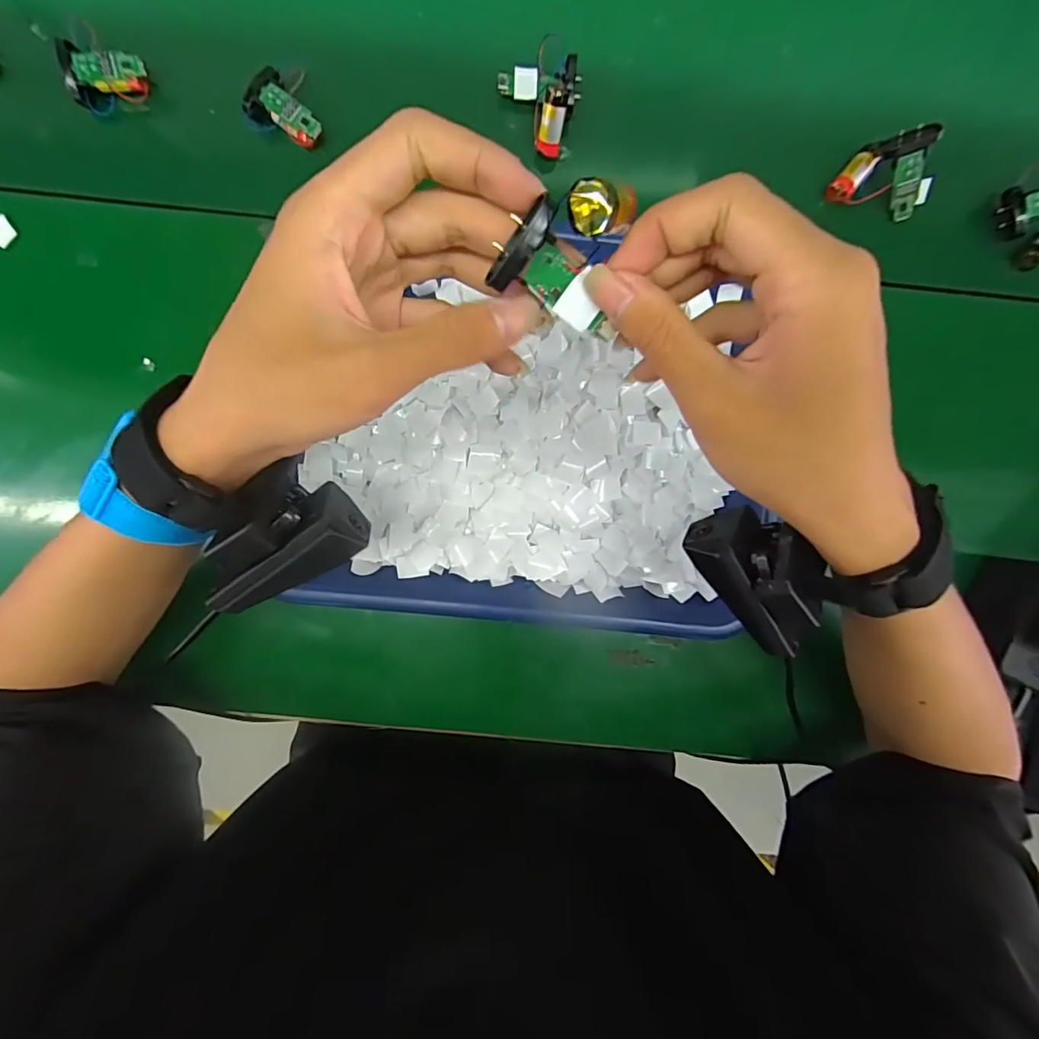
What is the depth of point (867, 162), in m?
0.309
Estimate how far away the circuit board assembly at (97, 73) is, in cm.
32.8
